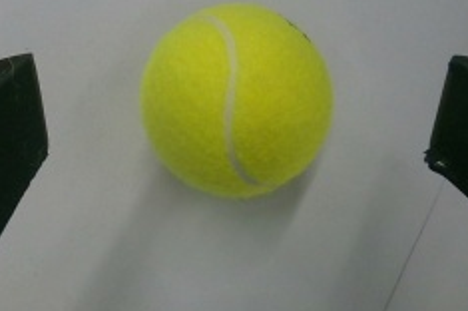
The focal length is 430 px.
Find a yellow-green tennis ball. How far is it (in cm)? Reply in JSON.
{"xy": [235, 84], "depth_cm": 12.2}
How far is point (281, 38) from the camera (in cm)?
13.0
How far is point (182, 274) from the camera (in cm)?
16.4
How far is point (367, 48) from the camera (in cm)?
20.2
